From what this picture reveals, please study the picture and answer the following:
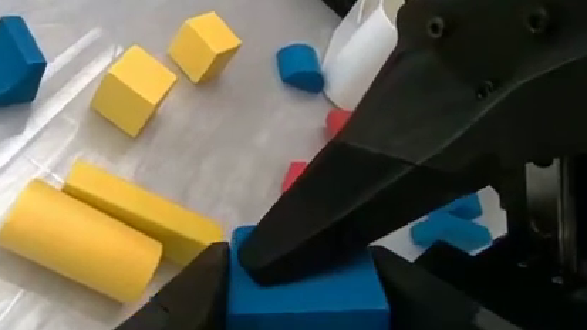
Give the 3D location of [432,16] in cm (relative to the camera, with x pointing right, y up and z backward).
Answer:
(3.2, 3.4, -11.2)

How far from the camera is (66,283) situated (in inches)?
7.24

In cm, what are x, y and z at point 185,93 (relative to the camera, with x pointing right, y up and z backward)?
(-7.0, 4.6, -29.3)

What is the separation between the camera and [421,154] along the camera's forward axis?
0.090 m

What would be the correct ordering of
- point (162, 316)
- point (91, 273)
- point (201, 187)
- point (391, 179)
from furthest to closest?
point (201, 187) > point (91, 273) > point (391, 179) > point (162, 316)

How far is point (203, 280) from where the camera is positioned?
0.081 meters

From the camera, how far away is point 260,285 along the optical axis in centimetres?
8.7

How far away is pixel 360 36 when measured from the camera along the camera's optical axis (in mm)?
365

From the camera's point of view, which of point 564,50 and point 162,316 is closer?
point 162,316

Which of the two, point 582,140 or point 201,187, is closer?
point 582,140

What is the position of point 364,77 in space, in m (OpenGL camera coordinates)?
(0.054, 0.068, -0.372)

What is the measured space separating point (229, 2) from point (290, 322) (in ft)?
1.141

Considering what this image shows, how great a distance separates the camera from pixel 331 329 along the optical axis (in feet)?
0.266

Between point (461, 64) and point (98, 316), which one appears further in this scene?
point (98, 316)

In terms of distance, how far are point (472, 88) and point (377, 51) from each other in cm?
26.6

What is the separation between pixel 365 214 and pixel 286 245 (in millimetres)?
16

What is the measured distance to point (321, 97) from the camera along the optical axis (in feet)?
1.287

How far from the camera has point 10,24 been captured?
19.9 centimetres

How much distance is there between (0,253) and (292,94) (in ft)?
0.803

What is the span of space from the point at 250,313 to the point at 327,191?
1.15 inches

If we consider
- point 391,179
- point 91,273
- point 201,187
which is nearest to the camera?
point 391,179

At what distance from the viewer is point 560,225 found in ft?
0.414
